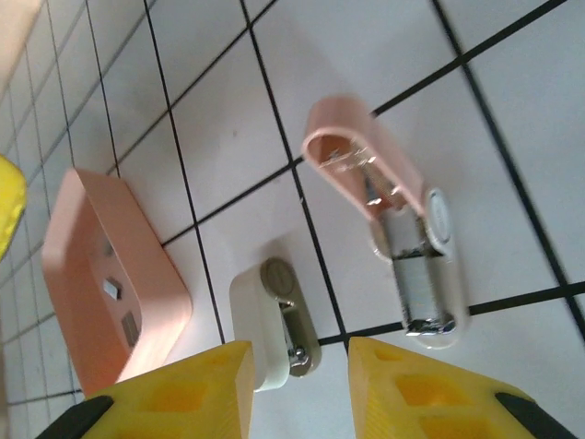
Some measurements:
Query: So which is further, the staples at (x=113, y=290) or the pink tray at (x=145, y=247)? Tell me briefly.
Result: It would be the staples.
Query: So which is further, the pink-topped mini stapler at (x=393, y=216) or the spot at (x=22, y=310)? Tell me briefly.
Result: It would be the spot at (x=22, y=310).
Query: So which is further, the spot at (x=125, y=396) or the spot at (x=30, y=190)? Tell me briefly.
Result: It would be the spot at (x=30, y=190).
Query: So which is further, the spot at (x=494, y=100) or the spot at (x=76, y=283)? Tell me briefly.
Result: It would be the spot at (x=76, y=283).
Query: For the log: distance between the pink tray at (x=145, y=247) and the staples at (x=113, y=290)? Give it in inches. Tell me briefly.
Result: approx 3.7 in
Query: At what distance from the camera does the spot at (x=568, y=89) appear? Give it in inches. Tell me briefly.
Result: Close to 5.2 in.
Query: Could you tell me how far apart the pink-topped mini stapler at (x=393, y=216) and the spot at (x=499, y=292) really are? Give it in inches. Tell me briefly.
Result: Somewhere around 2.0 in.
